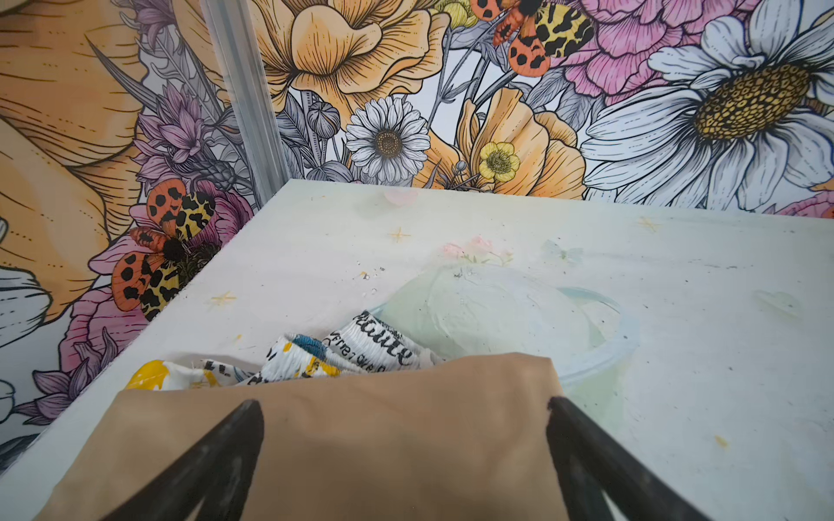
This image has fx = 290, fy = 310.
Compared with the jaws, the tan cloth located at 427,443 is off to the right.
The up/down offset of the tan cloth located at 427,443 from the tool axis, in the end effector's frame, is 4 cm down.
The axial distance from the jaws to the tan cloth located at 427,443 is 2 cm.
